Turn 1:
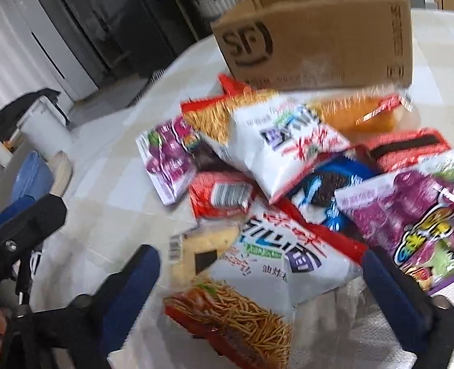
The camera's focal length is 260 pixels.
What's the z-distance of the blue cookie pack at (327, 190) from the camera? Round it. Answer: The camera is 15 cm from the blue cookie pack at (327, 190).
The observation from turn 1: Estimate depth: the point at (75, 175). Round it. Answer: About 63 cm.
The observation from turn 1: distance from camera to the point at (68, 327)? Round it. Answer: Roughly 6 cm.
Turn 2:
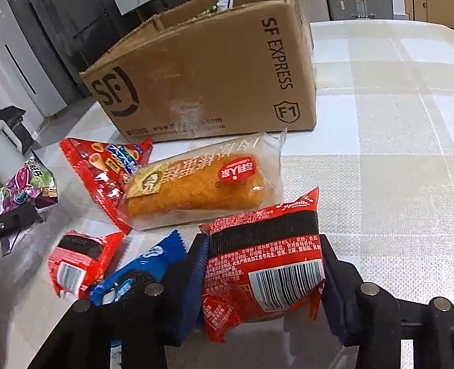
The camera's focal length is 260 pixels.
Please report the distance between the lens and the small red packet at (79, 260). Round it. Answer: 15 cm or so.
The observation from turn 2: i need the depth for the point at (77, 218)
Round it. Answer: It's roughly 23 cm from the lens.
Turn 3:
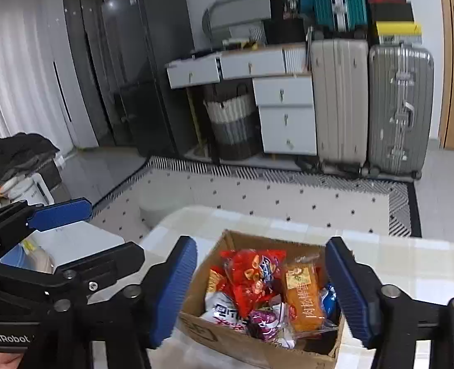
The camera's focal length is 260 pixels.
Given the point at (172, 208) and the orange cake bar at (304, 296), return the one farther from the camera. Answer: the point at (172, 208)
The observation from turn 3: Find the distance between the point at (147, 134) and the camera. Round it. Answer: 215 cm.
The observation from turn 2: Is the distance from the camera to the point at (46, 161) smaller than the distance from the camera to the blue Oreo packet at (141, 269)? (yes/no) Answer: no
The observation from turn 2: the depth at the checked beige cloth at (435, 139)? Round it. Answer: Somewhere near 13 cm.
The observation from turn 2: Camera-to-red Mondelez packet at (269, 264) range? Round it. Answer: The depth is 9 cm.
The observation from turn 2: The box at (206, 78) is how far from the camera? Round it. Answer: 17 cm, roughly.
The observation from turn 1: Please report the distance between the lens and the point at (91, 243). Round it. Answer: The camera is 27 cm from the point at (91, 243).
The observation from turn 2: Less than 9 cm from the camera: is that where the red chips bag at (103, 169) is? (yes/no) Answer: no
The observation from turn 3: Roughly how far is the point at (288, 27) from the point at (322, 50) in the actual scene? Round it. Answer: Close to 25 cm.
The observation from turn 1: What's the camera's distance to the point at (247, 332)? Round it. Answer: It's 10 cm away.
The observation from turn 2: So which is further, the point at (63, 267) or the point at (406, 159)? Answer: My answer is the point at (63, 267).
